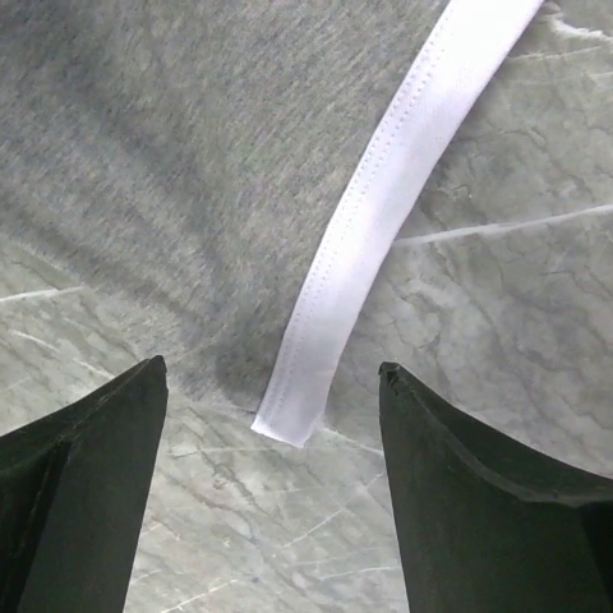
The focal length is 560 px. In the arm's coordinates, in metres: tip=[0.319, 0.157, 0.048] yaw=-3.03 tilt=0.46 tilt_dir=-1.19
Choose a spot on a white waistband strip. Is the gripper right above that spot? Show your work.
White waistband strip: at (378, 206)
Spot straight below the gripper: (288, 312)
Gap right in the image ~ 0.027 m
Gap up in the image ~ 0.037 m
Image right, in the arm's axes = (cos(yaw), sin(yaw)) = (cos(-3.03), sin(-3.03)) = (-0.994, -0.111)
Image up, in the arm's axes = (-sin(yaw), cos(yaw)) = (0.111, -0.994)
Move = gap right * image right + gap up * image up = 0.027 * (-0.994, -0.111) + 0.037 * (0.111, -0.994) = (-0.023, -0.040) m
Target = tip + move = (0.319, 0.157) + (-0.023, -0.040) = (0.296, 0.117) m
Length of the move = sqrt((-0.023)**2 + (-0.040)**2) = 0.046 m
Lined up (within 0.02 m)? 0.046 >= 0.02, so no
